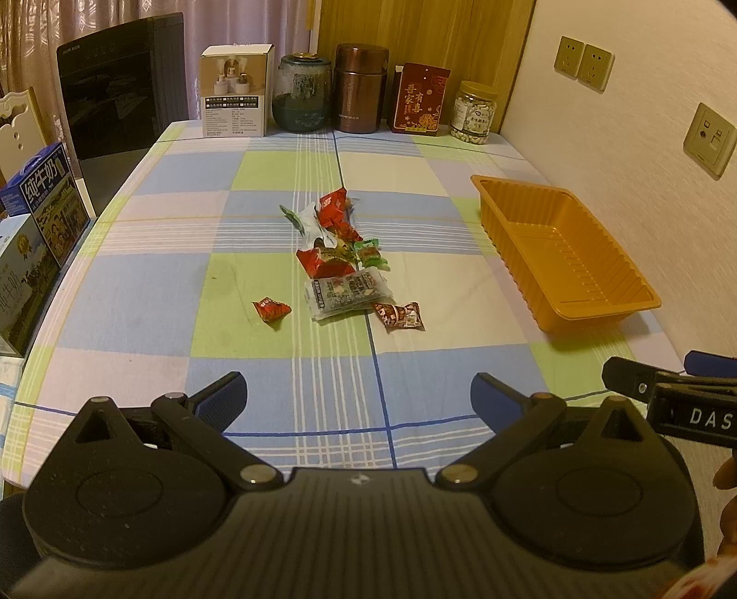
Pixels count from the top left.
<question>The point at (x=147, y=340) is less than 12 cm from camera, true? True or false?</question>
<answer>false</answer>
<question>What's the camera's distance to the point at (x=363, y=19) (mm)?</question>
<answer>approx. 578 mm</answer>
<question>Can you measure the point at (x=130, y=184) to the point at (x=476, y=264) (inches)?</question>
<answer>approx. 22.6 in</answer>
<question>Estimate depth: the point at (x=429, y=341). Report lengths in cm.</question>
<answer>approx. 34.1 cm</answer>
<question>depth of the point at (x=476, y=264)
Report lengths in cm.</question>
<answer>approx. 43.2 cm</answer>
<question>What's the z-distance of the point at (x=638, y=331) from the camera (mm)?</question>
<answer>approx. 376 mm</answer>
